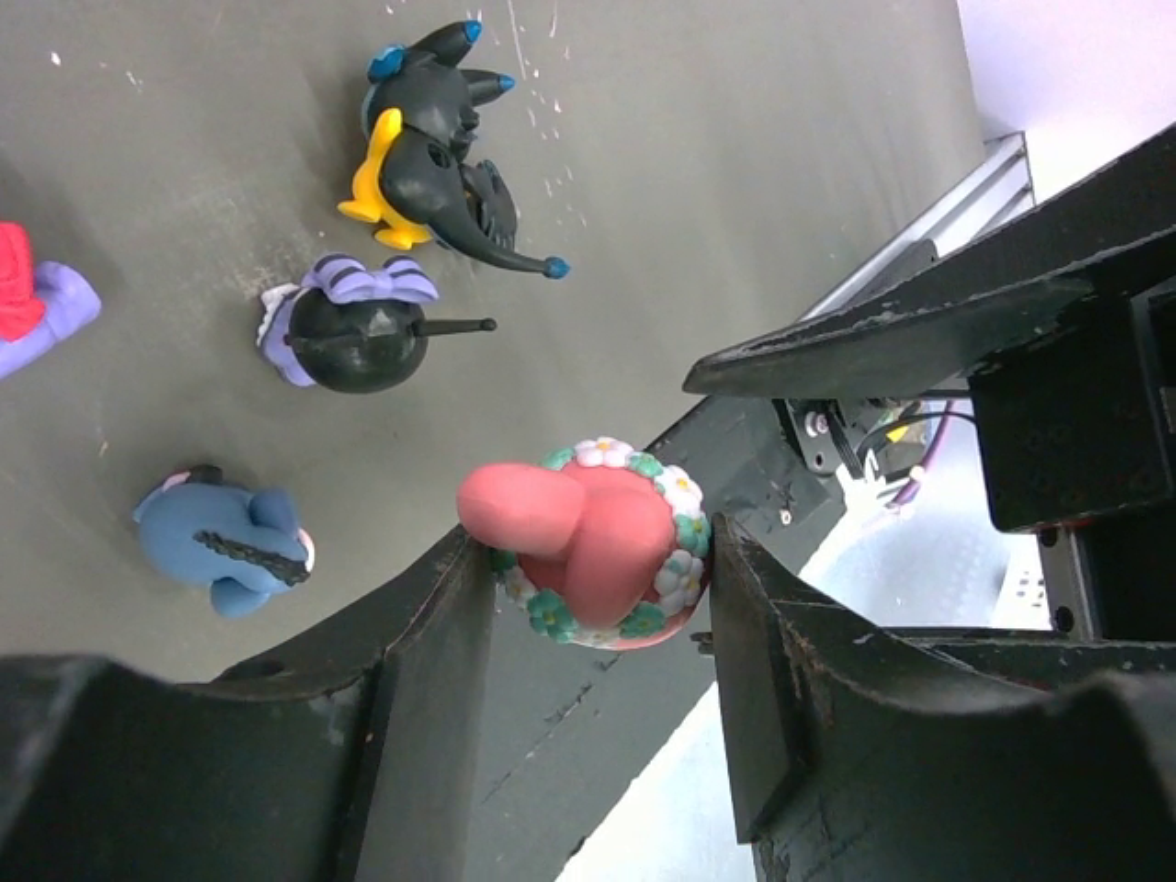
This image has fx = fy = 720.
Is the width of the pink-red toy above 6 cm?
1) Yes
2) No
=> 2
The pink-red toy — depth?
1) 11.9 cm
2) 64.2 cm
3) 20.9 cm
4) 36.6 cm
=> 1
